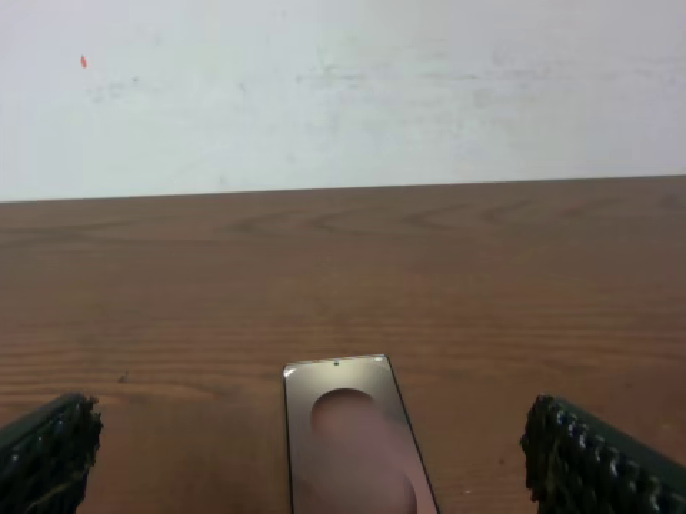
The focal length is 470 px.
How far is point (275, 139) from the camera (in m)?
0.581
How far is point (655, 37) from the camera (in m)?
0.567
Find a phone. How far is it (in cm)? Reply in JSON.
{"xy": [358, 470], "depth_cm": 25.6}
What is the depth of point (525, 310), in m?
0.392
